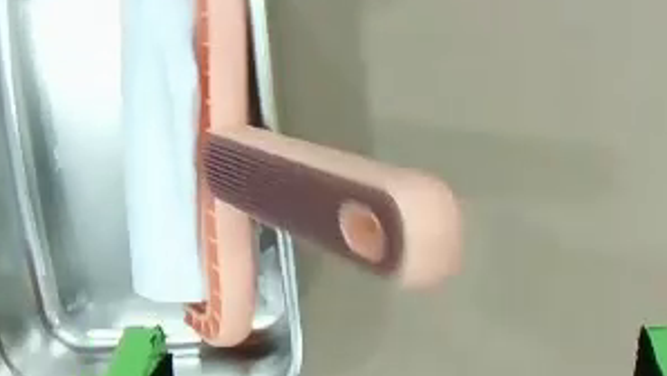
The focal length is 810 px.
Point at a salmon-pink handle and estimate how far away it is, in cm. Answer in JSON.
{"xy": [383, 215], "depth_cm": 19.4}
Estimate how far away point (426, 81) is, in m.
0.305
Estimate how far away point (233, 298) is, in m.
0.264
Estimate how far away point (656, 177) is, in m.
0.313
